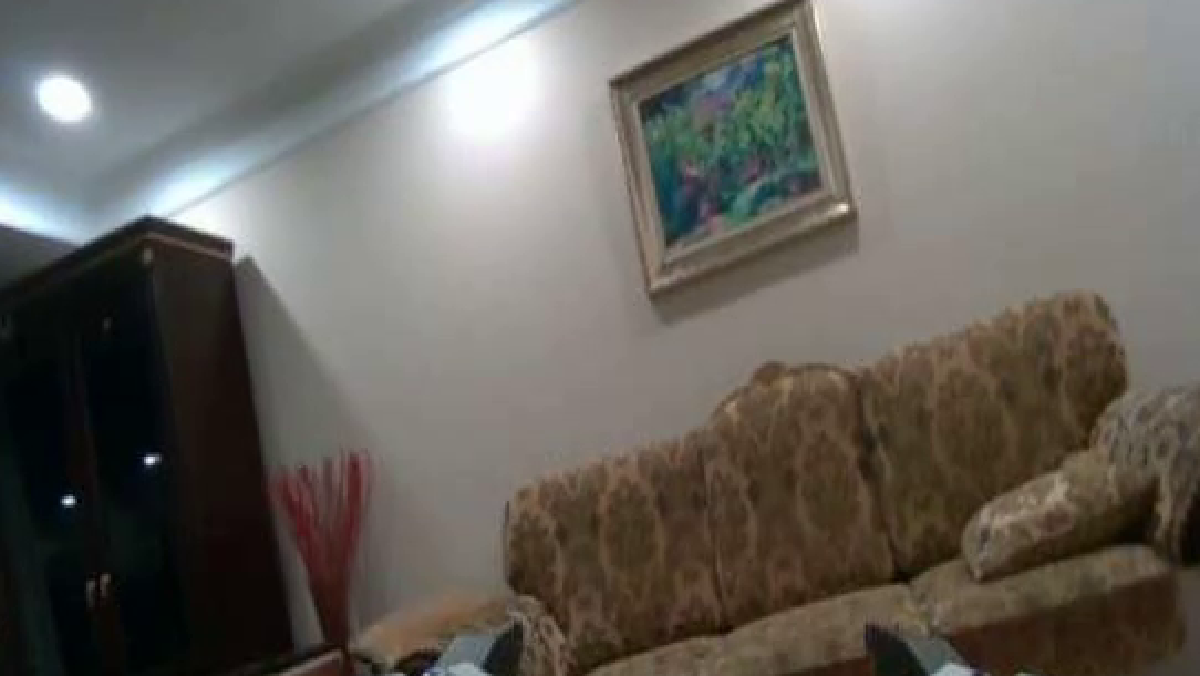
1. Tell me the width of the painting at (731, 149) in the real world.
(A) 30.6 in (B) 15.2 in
(A)
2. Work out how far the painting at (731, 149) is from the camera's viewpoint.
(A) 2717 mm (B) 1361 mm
(A)
